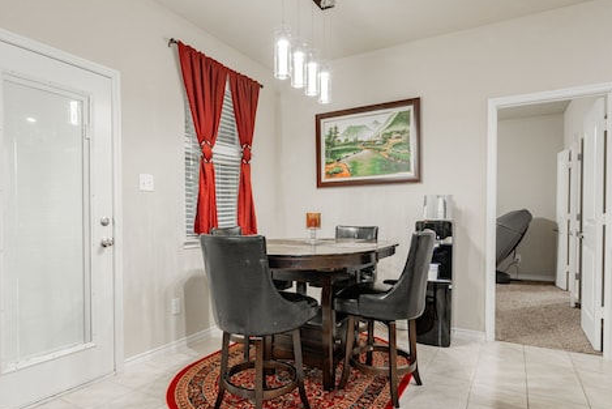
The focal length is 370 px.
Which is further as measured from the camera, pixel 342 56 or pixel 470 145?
pixel 342 56

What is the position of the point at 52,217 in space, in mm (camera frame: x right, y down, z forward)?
(-1550, 82, 2225)

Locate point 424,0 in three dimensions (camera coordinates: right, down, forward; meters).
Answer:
(0.91, -1.57, 3.02)

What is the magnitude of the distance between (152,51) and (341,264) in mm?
2225

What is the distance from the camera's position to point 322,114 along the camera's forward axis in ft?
13.5

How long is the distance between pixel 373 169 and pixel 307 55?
1579mm

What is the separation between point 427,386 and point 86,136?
2.73 metres

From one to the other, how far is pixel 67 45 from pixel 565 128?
21.4ft

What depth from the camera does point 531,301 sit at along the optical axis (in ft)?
15.7

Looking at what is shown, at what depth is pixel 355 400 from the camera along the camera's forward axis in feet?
7.04

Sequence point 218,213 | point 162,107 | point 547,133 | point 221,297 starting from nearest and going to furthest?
point 221,297 → point 162,107 → point 218,213 → point 547,133

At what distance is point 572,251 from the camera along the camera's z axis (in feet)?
15.9

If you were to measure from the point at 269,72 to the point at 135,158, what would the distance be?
214 centimetres

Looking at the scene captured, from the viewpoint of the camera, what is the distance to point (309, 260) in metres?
1.95

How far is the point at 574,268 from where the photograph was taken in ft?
15.4

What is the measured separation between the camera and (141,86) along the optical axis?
9.23ft

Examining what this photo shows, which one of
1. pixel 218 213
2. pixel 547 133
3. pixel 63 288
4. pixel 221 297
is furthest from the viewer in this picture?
pixel 547 133

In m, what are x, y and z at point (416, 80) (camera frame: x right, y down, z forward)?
(1.05, -1.17, 3.68)

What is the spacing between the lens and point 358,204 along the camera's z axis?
12.9 feet

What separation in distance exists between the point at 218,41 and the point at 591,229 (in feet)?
12.4

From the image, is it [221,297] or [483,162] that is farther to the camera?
[483,162]

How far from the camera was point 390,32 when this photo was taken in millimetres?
3508

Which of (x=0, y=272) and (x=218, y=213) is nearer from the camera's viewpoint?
(x=0, y=272)
